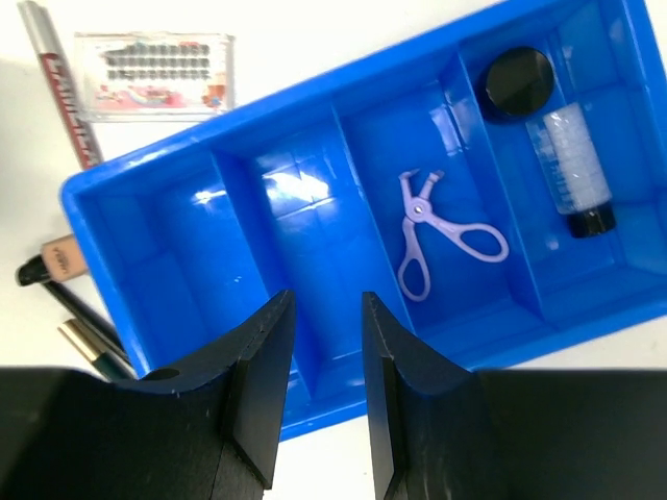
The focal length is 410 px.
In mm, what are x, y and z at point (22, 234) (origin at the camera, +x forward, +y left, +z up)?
(332, 263, 10)

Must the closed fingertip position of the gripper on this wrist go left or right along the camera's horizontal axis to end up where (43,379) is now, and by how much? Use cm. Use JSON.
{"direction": "left", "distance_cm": 1.9}

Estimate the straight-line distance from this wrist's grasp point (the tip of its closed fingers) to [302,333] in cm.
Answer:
16.3

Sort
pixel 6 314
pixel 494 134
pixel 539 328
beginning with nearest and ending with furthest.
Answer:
pixel 539 328 → pixel 494 134 → pixel 6 314

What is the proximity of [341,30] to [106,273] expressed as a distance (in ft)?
0.764

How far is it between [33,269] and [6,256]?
0.048 m

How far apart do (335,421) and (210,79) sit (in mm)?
260

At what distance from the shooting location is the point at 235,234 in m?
0.320

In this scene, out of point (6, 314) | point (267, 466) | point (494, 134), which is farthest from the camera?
point (6, 314)

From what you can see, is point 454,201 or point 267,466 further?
point 454,201

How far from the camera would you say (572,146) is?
0.881ft

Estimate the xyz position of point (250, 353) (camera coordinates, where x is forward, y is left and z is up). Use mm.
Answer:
(87, 20, -23)

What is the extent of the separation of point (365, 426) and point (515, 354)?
0.156 meters

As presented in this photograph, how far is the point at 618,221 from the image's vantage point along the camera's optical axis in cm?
28.6

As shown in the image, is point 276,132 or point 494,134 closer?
point 276,132

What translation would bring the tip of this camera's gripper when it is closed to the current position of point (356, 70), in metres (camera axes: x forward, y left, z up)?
(0.076, -0.014, 0.117)

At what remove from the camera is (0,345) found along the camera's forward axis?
13.65 inches

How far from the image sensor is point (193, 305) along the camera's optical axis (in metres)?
0.328

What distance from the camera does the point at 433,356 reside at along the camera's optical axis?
3.43 inches

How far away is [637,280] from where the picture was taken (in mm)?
268

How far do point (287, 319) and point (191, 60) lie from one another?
0.260m

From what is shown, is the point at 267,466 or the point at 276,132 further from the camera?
the point at 276,132

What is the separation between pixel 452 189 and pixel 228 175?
0.534 feet

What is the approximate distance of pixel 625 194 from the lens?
26.7cm

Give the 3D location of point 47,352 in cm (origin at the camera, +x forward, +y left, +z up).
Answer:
(34.5, 25.2, -9.0)

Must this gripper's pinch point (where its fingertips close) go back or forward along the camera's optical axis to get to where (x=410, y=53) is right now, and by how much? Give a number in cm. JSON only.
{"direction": "forward", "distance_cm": 7.4}

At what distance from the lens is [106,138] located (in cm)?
31.9
